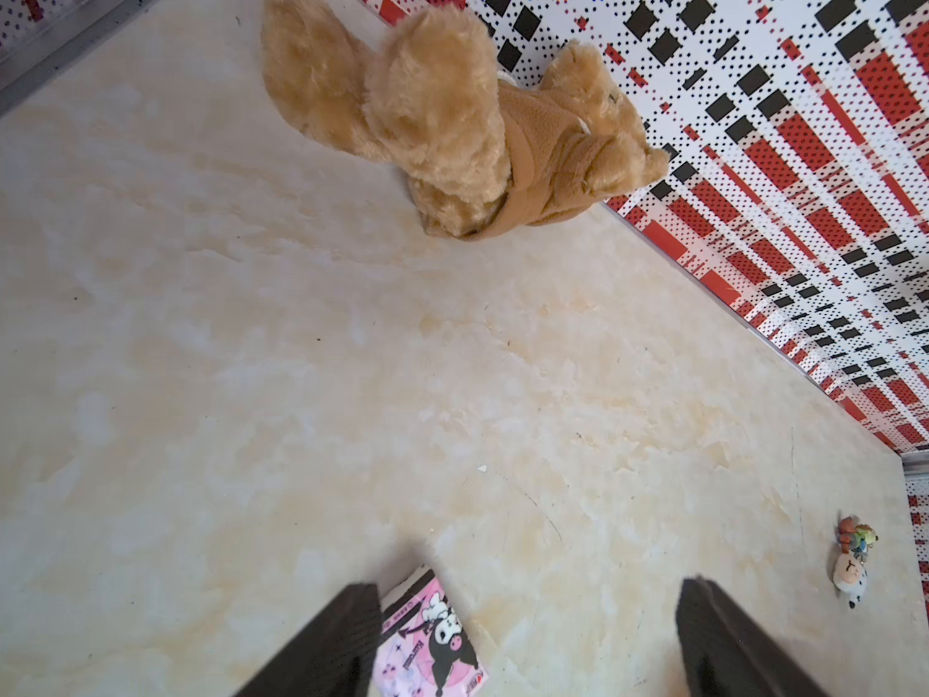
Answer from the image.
TCP aim correction toward the pink pack at x=429, y=674 (centimeters; count left and up as positive): 5.5, -16.3
fingertips to the pink pack at x=429, y=674 along approach axis (centimeters): 7.4
end effector lateral offset to the brown plush bear at x=507, y=156 (centimeters; positive means left): 1.2
Image-frame vertical shift to point the gripper at the brown plush bear at x=507, y=156: up
